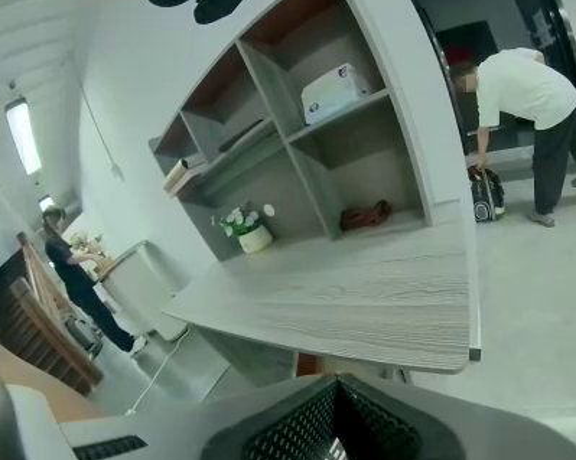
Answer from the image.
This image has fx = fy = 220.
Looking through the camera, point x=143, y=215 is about 64 inches away.
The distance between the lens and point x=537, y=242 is 34 inches.
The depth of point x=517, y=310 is 25 inches.
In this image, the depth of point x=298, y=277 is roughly 19 inches.
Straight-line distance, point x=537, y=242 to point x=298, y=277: 65 inches.
